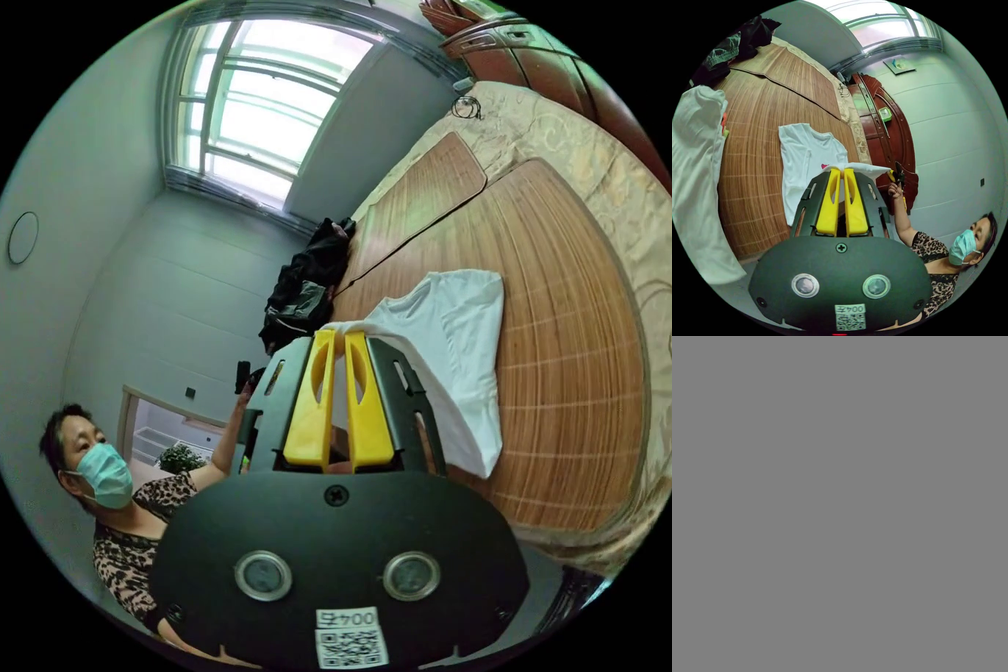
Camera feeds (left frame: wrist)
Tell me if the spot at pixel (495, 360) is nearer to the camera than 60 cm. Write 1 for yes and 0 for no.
1
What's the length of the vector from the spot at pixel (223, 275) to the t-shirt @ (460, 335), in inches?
116.1 in
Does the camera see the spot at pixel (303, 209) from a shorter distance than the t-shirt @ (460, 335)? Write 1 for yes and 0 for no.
0
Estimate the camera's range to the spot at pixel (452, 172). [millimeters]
619 mm
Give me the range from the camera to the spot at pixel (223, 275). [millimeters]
2553 mm
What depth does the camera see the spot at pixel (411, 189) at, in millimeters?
892 mm
